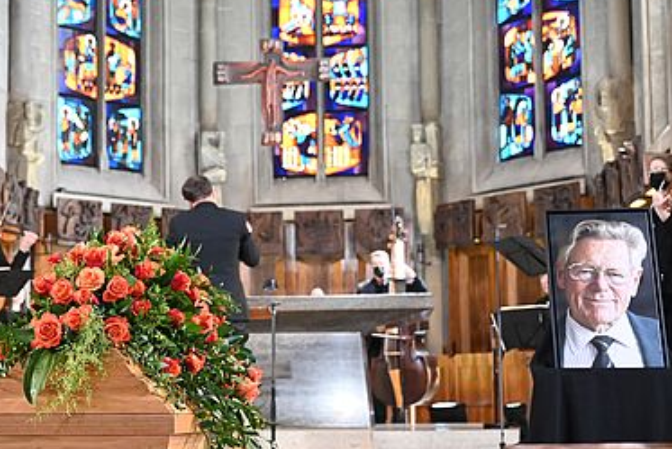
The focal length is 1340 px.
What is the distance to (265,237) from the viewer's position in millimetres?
18405

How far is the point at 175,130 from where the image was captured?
61.3 ft

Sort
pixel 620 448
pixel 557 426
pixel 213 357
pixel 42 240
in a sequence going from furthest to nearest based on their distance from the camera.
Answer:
pixel 42 240 > pixel 557 426 > pixel 213 357 > pixel 620 448

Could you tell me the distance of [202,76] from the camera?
19.0m

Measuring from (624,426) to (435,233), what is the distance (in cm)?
1324

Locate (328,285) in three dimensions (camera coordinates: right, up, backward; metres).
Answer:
(-0.10, -0.83, -18.27)

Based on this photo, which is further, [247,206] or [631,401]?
[247,206]

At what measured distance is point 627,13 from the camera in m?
15.9

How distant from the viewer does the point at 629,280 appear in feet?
16.3

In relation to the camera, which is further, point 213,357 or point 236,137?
point 236,137

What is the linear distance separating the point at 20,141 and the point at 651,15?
742cm

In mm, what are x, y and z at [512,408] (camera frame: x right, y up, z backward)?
(1490, -1562, -11554)

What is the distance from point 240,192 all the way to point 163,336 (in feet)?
48.8

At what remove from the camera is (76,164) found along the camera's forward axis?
1772 cm

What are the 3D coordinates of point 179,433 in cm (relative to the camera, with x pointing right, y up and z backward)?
(-43, -58, -370)

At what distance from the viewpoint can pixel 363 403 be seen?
9.34 meters

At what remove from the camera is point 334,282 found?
1826 cm

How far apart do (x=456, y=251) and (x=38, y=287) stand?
14312 millimetres

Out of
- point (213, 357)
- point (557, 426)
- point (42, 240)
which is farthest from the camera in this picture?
point (42, 240)

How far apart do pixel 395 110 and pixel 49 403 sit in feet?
50.6

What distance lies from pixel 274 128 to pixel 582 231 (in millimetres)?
8853

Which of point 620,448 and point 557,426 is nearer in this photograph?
point 620,448

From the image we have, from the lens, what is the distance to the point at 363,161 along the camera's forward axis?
19010mm
